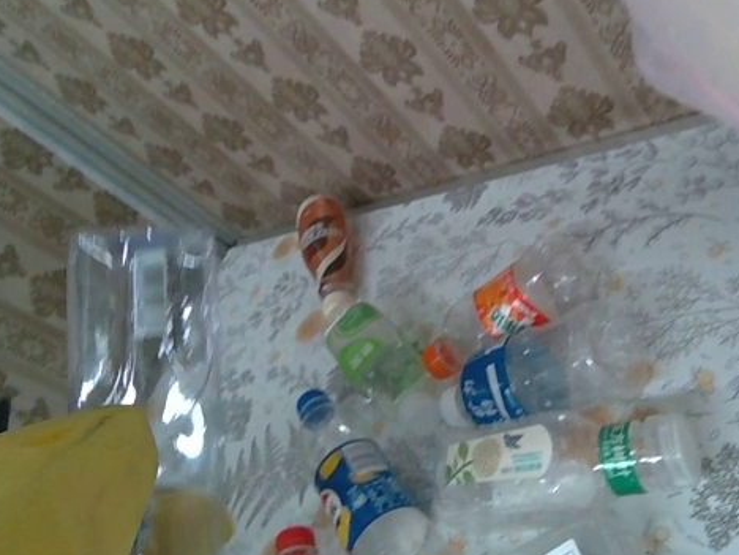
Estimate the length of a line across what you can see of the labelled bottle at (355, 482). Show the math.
Real size ≈ 5.4 cm
Opposite edges: (322, 505), (386, 461)
Size in the image = √((386 - 322)² + (505 - 461)²) = 78 px
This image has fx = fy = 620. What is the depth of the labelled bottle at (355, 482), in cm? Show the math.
Depth = focal length · real size / size in the image = 620 · 5.4 / 78 = 42.9 cm
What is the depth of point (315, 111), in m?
0.70
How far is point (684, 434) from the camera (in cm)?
34.2
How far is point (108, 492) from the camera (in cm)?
8.2
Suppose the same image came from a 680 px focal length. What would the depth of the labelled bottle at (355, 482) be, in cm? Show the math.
Depth = focal length · real size / size in the image = 680 · 5.4 / 78 = 47.1 cm
